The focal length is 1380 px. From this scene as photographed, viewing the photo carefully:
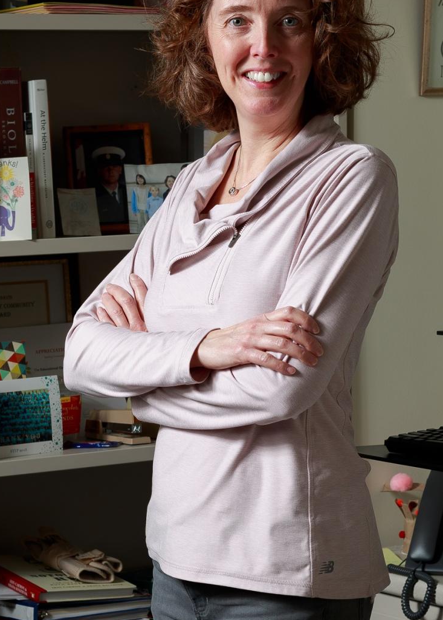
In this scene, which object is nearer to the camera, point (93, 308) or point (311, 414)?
point (311, 414)

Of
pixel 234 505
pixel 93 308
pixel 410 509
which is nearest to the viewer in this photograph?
pixel 234 505

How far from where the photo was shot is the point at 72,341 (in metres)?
1.95

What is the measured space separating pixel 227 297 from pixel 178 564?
34 cm

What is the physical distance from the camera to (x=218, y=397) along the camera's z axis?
1678 millimetres

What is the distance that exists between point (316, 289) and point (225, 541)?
0.32 m

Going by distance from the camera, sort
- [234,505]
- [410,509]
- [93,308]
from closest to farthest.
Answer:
[234,505]
[93,308]
[410,509]

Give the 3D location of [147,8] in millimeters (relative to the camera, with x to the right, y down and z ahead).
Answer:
(-144, -591, 2769)

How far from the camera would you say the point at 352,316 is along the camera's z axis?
1.71 m

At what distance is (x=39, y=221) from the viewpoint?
8.72 feet

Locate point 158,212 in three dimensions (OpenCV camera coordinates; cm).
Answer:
(-9, -14, 201)

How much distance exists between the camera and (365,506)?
5.60ft

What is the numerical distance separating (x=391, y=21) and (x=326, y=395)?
4.68ft

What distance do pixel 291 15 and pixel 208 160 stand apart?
9.5 inches

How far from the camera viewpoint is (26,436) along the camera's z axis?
102 inches

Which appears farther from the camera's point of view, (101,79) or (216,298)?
(101,79)

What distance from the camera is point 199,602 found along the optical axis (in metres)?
1.69

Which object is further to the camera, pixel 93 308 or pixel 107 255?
pixel 107 255

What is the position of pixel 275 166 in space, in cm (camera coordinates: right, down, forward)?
(7, -18, 178)

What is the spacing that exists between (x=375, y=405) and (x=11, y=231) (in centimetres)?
86

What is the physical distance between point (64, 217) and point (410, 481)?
35.2 inches

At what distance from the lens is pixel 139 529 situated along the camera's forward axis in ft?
9.84

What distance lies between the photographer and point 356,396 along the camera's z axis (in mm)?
2911
